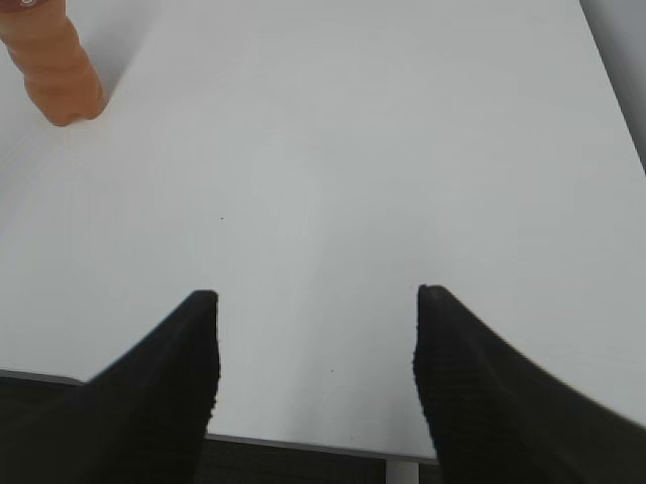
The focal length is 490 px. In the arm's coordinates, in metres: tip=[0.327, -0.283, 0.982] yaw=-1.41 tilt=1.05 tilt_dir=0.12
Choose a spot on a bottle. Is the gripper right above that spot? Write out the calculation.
Bottle: at (56, 71)
Going straight down, the gripper lands at: (292, 476)
Offset right in the image ≈ -0.202 m
Offset up in the image ≈ 0.299 m
Image right, in the arm's axes = (cos(yaw), sin(yaw)) = (cos(-1.41), sin(-1.41)) = (0.160, -0.987)
Image up, in the arm's axes = (-sin(yaw), cos(yaw)) = (0.987, 0.160)
Move = offset right × image right + offset up × image up = -0.202 × (0.160, -0.987) + 0.299 × (0.987, 0.160) = (0.263, 0.247) m
New position = tip + move = (0.327, -0.283) + (0.263, 0.247) = (0.590, -0.036) m
Distance to move = √(0.263² + 0.247²) = 0.361 m
Lined up (within 0.02 m)? 0.361 ≥ 0.02, so no
